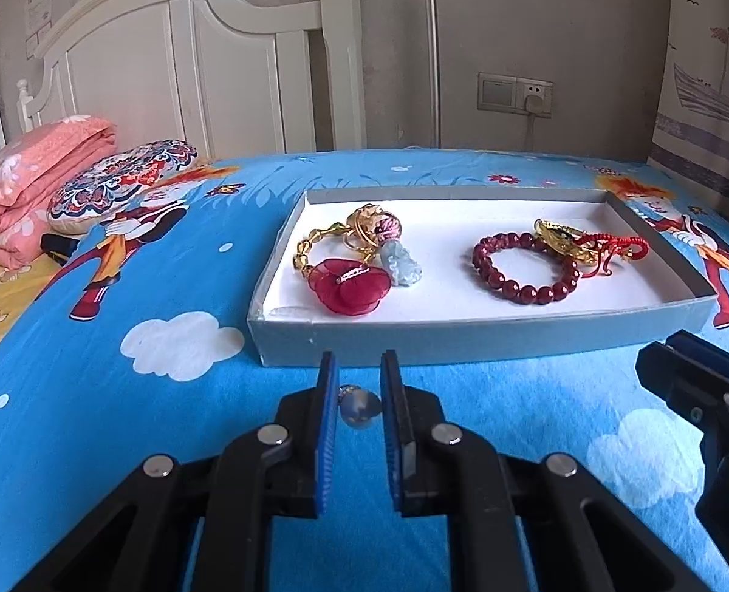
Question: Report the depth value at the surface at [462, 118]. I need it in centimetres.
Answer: Roughly 76.1 centimetres

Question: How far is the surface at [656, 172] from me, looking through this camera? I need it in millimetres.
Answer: Roughly 470 millimetres

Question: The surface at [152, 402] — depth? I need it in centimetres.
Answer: Roughly 17.2 centimetres

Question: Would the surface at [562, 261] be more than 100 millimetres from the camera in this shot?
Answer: Yes

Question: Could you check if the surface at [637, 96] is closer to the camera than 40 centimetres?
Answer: No

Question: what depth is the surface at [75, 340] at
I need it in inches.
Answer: Roughly 8.2 inches

